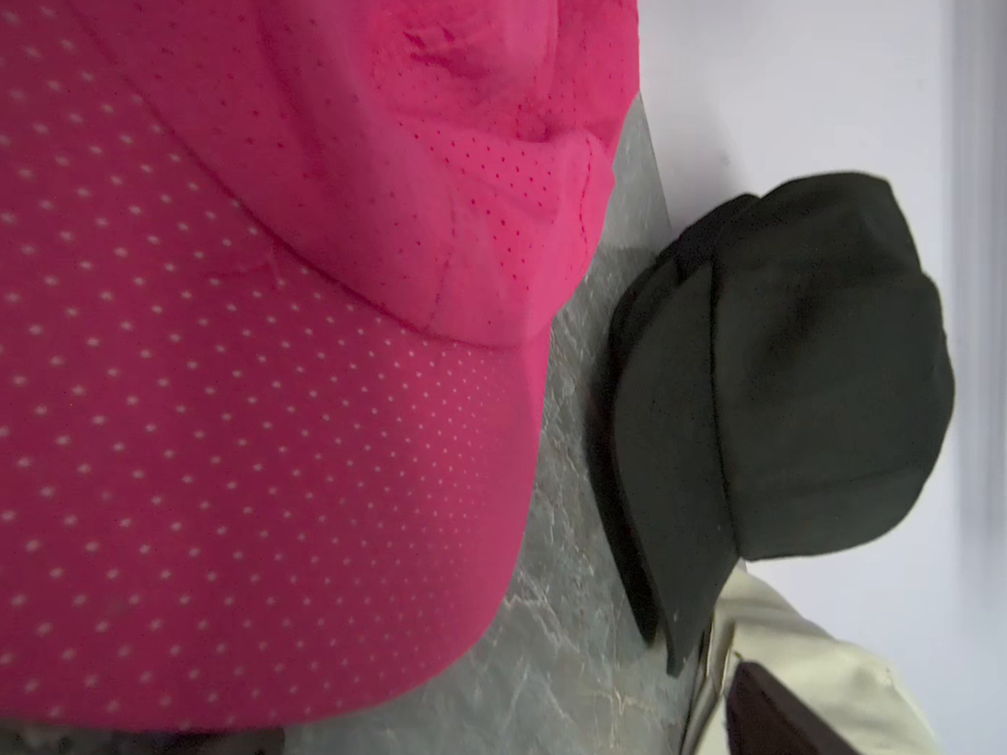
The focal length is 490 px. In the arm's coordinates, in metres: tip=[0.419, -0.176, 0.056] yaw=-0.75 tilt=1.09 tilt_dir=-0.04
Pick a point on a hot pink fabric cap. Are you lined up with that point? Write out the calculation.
Hot pink fabric cap: pixel (194, 241)
Spot straight below the gripper: (360, 654)
Error right in the image ≈ -0.051 m
Error up in the image ≈ 0.072 m
Image right, in the arm's axes = (cos(yaw), sin(yaw)) = (cos(-0.75), sin(-0.75)) = (0.732, -0.682)
Image up, in the arm's axes = (-sin(yaw), cos(yaw)) = (0.682, 0.732)
Move = error right × image right + error up × image up = -0.051 × (0.732, -0.682) + 0.072 × (0.682, 0.732) = (0.012, 0.087) m
Goal = tip + move = (0.419, -0.176) + (0.012, 0.087) = (0.431, -0.089) m
Distance to move = √(0.012² + 0.087²) = 0.088 m
Lined up (within 0.02 m)? 0.088 ≥ 0.02, so no
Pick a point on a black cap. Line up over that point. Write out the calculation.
Black cap: pixel (784, 395)
Spot straight below the gripper: (360, 654)
Error right in the image ≈ 0.171 m
Error up in the image ≈ 0.076 m
Image right, in the arm's axes = (cos(yaw), sin(yaw)) = (cos(-0.75), sin(-0.75)) = (0.732, -0.682)
Image up, in the arm's axes = (-sin(yaw), cos(yaw)) = (0.682, 0.732)
Move = error right × image right + error up × image up = 0.171 × (0.732, -0.682) + 0.076 × (0.682, 0.732) = (0.177, -0.061) m
Goal = tip + move = (0.419, -0.176) + (0.177, -0.061) = (0.596, -0.237) m
Distance to move = √(0.177² + (-0.061)²) = 0.187 m
Lined up to begin with (within 0.02 m)? 0.187 ≥ 0.02, so no
